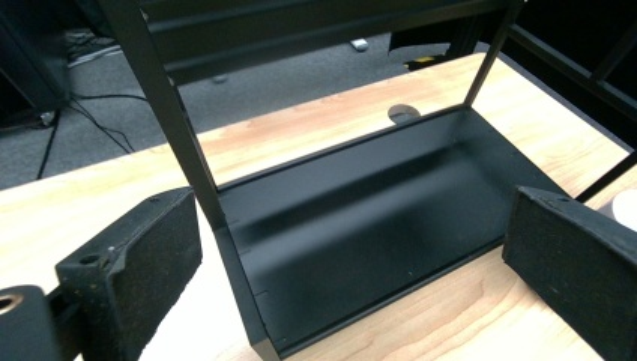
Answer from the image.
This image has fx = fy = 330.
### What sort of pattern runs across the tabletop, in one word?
Woodgrain

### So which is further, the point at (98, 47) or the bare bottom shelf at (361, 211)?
the point at (98, 47)

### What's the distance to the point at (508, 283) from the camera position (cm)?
31.7 cm

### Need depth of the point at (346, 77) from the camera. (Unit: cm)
168.6 cm

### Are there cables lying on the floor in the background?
Yes, some thin dark cables are lying on the floor behind the table.

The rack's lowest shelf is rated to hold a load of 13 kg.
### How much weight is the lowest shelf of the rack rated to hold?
The lowest shelf is rated to hold 13 kg.

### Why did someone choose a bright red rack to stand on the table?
The rack on the table isn't bright red; it is black.

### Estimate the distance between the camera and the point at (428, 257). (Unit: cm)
32.2 cm

